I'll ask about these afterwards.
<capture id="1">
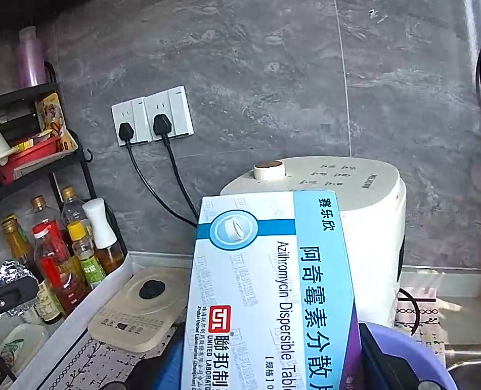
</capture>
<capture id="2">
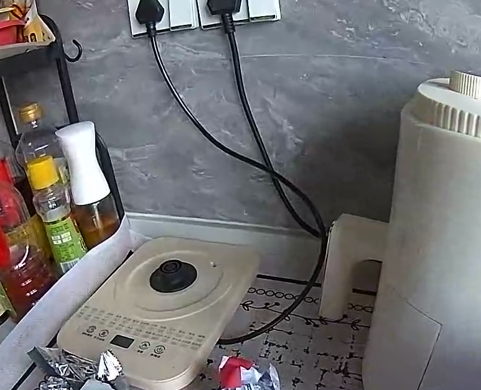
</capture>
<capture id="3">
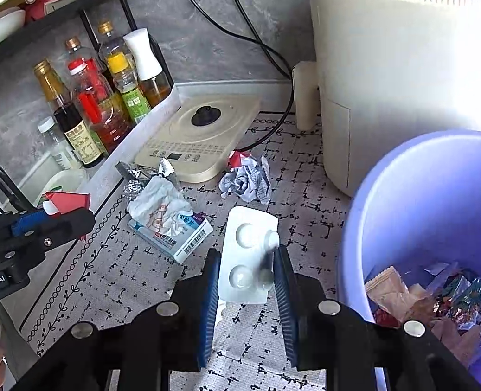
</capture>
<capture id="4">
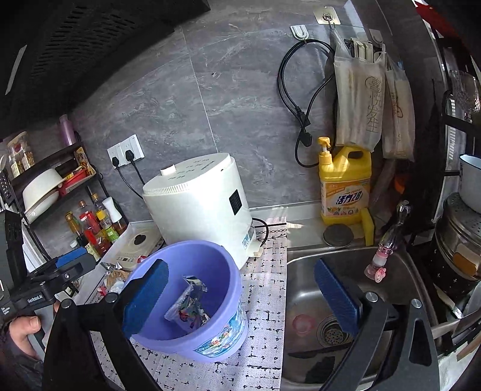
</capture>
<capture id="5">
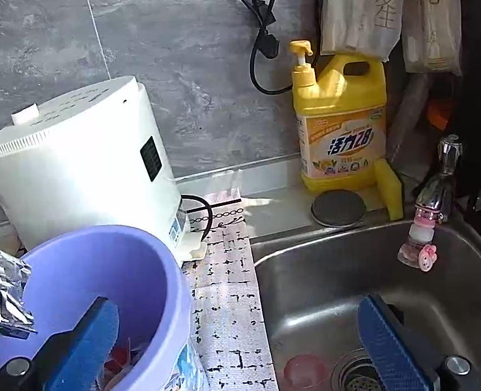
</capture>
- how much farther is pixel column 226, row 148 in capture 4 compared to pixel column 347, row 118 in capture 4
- approx. 6.6 in
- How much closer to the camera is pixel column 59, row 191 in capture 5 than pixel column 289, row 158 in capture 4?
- 6.7 in
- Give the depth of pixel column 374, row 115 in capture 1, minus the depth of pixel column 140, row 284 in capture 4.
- 13.1 in
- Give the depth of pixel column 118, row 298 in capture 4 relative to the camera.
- approx. 2.6 in
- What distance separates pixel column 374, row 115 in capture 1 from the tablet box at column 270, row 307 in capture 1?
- approx. 15.6 in
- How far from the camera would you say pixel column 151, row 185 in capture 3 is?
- approx. 15.4 in
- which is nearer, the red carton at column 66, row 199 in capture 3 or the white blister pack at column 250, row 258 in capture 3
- the white blister pack
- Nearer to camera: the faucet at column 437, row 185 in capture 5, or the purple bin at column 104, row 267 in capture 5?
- the purple bin
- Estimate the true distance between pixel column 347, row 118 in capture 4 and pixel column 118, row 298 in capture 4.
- approx. 18.2 in
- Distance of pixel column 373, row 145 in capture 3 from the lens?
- approx. 10.0 in
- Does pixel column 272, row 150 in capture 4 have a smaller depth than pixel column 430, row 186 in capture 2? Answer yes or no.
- no
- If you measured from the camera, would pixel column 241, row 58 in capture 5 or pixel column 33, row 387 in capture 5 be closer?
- pixel column 33, row 387 in capture 5
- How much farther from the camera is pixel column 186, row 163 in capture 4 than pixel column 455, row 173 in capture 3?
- 11.3 in
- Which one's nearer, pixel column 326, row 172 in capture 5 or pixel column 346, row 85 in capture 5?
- pixel column 346, row 85 in capture 5
